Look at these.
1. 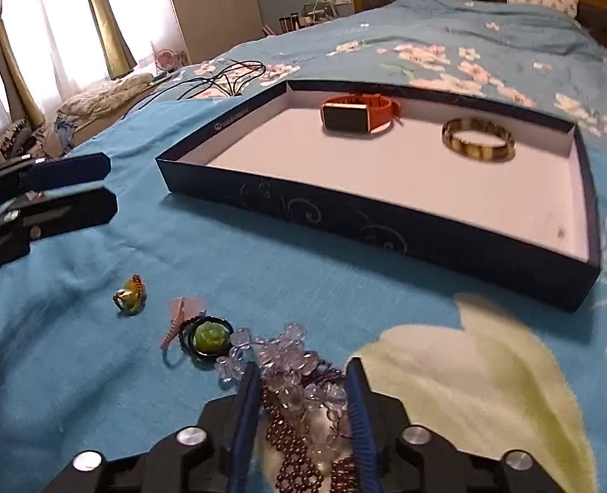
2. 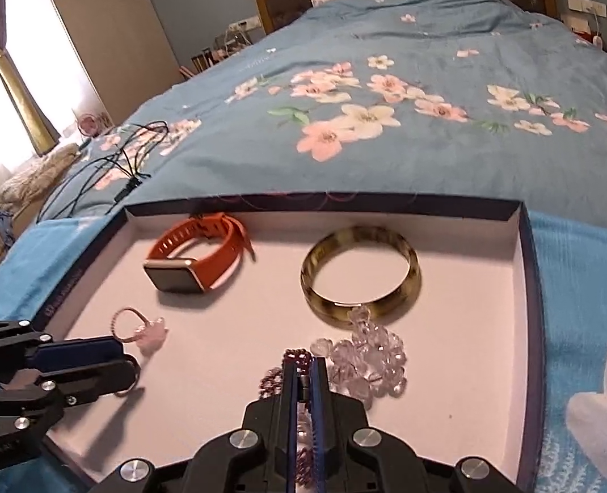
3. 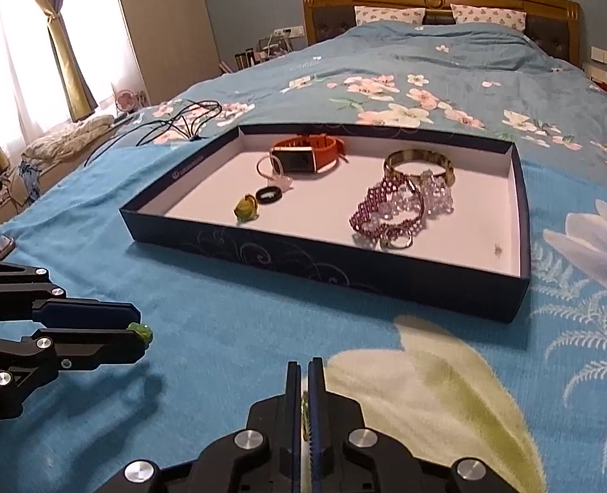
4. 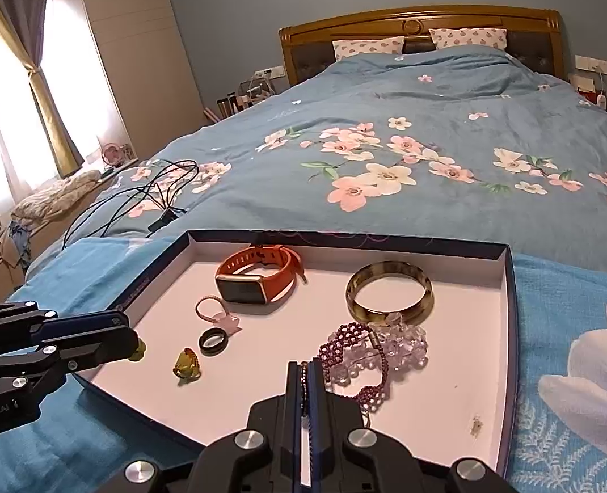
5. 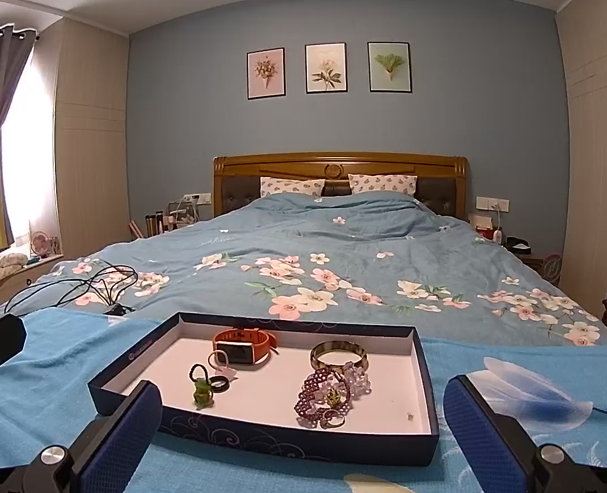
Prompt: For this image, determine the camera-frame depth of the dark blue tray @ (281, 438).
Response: Approx. 220 mm.

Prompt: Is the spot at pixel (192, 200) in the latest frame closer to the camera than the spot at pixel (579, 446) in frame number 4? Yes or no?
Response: No.

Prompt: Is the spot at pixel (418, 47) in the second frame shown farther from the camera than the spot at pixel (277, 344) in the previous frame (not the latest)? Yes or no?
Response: Yes.

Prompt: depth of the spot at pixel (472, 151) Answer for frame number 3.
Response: Approx. 284 mm.

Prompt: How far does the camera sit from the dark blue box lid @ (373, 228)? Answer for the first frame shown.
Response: Approx. 176 mm.

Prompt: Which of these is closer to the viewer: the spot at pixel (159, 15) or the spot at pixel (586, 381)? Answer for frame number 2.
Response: The spot at pixel (586, 381).

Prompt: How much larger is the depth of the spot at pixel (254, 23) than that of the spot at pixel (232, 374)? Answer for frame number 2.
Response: Approx. 1915 mm.

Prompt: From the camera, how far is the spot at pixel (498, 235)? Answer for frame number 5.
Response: Approx. 2115 mm.

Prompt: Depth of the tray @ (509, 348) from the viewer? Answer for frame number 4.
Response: Approx. 161 mm.

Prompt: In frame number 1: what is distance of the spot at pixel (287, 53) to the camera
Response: Approx. 1048 mm.

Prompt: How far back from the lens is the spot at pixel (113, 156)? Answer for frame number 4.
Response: Approx. 2309 mm.

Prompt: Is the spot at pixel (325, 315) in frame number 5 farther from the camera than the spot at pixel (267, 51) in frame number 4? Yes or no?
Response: No.

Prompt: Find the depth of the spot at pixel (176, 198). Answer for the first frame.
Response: Approx. 265 mm.

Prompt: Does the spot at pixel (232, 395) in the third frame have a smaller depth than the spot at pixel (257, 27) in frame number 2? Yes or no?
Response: Yes.

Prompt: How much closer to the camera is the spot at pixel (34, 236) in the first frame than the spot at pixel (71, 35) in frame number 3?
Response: 1661 mm.

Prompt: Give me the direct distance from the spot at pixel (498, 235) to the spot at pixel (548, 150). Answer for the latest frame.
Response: Approx. 798 mm.

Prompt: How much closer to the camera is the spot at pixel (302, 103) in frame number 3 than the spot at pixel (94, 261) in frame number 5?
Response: 511 mm.

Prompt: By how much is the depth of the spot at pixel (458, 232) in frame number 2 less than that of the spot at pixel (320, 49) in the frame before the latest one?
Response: 1853 mm.

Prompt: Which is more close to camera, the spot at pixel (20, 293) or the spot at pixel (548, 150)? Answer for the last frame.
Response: The spot at pixel (20, 293).

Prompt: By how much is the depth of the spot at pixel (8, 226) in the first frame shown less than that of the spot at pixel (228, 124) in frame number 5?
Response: 2436 mm.

